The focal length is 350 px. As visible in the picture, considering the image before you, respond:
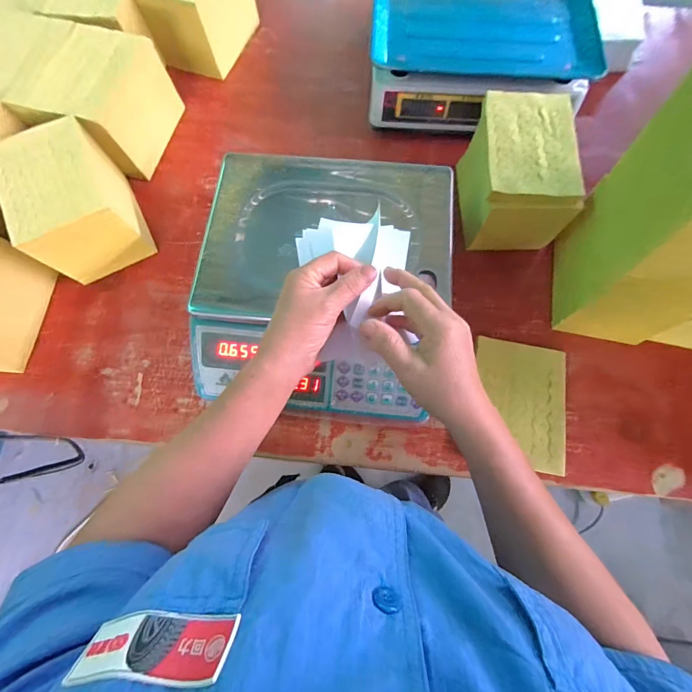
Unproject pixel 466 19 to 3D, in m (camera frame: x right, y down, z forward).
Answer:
(0.182, -0.496, 0.526)

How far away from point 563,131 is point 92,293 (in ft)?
2.243

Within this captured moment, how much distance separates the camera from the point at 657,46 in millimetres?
643

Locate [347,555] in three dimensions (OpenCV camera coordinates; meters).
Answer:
(0.001, 0.125, 0.206)

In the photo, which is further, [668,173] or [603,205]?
[603,205]

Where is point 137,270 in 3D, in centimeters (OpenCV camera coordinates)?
(-31.4, -11.4, 52.3)

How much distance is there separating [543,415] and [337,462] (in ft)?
0.883

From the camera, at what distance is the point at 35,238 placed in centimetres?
41.1

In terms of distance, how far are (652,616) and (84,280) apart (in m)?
2.022

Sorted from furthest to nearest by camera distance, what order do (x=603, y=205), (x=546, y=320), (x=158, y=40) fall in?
(x=158, y=40) > (x=546, y=320) > (x=603, y=205)

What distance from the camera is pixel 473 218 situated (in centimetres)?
48.9

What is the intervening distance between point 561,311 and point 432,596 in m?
0.411

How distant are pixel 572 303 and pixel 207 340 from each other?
18.16 inches

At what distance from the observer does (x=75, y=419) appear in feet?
1.534

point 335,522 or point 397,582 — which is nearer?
point 397,582

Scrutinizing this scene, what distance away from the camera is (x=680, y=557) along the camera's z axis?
3.890ft

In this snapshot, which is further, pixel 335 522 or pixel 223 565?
pixel 335 522

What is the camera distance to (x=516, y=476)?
11.13 inches

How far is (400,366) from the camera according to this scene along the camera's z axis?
0.947 feet

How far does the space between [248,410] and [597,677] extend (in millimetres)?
269

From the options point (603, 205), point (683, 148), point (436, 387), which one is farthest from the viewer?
point (603, 205)

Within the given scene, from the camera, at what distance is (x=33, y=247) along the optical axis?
1.385 feet

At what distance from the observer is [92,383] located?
471 mm
